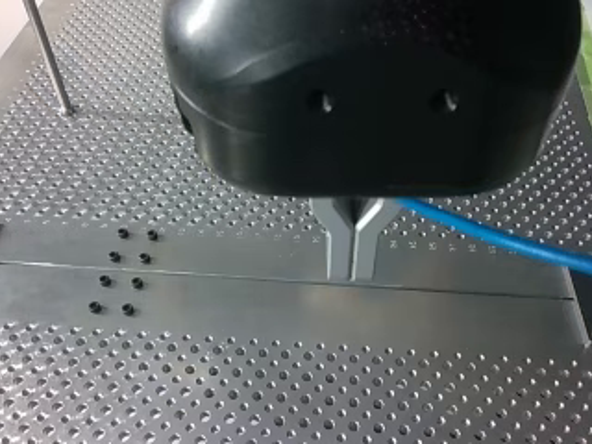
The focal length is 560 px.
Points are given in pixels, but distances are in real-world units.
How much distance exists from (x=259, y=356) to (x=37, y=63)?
0.550 meters

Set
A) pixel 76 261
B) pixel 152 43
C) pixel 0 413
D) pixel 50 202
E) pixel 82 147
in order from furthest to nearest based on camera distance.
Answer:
pixel 152 43 > pixel 82 147 > pixel 50 202 > pixel 76 261 > pixel 0 413

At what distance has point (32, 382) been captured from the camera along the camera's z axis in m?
0.472

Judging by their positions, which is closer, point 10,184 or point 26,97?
point 10,184

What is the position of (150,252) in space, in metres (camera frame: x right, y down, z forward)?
(-0.145, 0.031, 0.565)

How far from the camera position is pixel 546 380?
47.2 cm

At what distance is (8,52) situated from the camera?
80.4 cm

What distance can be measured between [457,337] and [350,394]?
114 millimetres

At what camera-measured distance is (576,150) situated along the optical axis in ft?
2.196

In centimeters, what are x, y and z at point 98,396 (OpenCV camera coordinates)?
(-16.3, 14.5, 46.7)

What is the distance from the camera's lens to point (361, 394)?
46.3 centimetres

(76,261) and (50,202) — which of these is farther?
(50,202)

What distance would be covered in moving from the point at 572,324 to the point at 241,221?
13.25 inches

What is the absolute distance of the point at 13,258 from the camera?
1.839 ft

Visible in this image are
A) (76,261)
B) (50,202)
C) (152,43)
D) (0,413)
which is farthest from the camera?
(152,43)

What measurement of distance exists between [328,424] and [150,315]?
18.9 cm

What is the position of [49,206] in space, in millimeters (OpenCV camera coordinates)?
(-262, -16, 608)

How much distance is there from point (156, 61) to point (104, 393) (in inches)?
19.23

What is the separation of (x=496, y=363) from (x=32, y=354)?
1.318ft

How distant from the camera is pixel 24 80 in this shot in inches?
29.89

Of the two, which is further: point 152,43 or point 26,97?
point 152,43

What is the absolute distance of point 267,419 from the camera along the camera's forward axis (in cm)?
45.0

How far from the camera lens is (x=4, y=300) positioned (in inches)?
20.73
